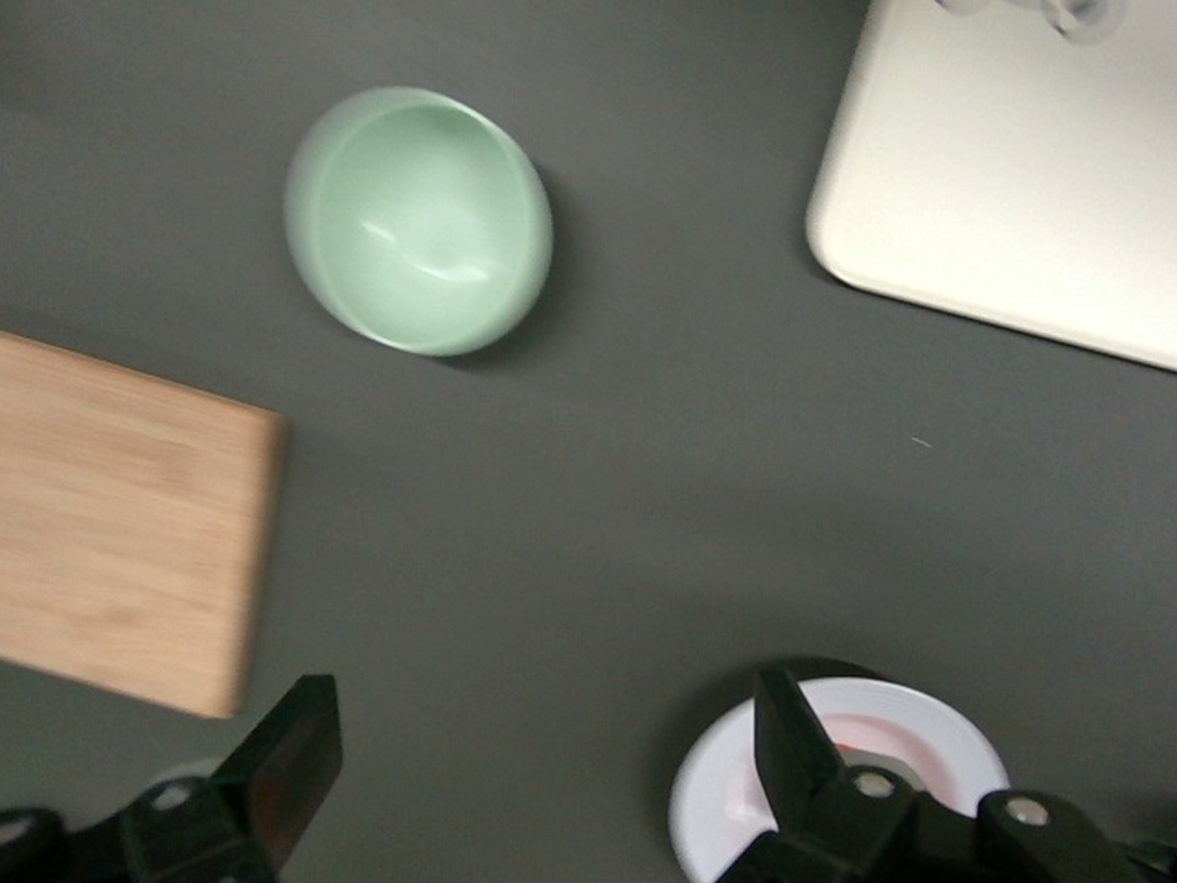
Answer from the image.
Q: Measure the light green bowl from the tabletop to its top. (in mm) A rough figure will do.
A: 57 mm.
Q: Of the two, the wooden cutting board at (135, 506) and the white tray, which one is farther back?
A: The wooden cutting board.
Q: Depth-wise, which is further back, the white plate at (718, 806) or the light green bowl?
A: The white plate.
